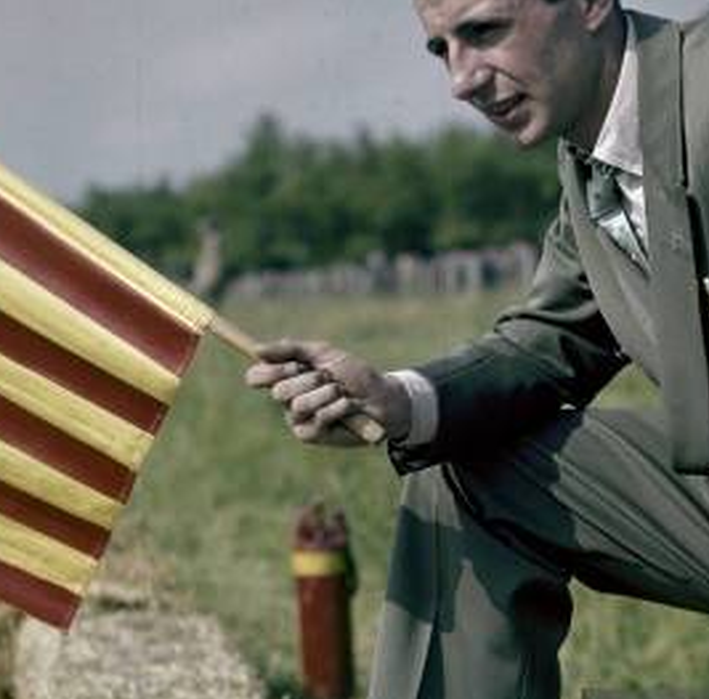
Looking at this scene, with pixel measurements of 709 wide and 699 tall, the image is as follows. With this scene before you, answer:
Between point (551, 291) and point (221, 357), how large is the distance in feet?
55.5

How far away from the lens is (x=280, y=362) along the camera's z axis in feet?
11.7

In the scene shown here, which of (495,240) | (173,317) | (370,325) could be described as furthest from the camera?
(495,240)

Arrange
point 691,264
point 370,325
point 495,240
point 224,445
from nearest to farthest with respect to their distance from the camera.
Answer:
point 691,264
point 224,445
point 370,325
point 495,240

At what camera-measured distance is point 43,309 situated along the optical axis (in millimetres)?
3893

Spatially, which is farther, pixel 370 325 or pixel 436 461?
pixel 370 325

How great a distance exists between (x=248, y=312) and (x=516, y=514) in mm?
34706

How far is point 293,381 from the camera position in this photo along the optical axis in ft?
11.6

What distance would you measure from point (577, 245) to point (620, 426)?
33 centimetres

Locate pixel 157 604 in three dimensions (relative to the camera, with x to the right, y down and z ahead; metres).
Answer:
(-0.62, 0.80, 6.65)

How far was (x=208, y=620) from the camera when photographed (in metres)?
6.41

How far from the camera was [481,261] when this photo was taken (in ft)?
164

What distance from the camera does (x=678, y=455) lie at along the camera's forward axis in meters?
3.37

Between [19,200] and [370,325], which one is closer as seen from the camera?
[19,200]

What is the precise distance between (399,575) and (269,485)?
29.3 feet

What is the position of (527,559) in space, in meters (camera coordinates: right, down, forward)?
(0.30, 0.36, 3.66)

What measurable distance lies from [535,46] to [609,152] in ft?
0.68

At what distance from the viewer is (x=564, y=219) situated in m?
3.76

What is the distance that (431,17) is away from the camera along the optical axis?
135 inches

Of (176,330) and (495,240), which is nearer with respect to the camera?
(176,330)

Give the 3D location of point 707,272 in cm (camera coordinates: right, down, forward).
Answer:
(54, -12, 326)

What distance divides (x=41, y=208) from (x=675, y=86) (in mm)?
1216

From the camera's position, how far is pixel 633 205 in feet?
11.4
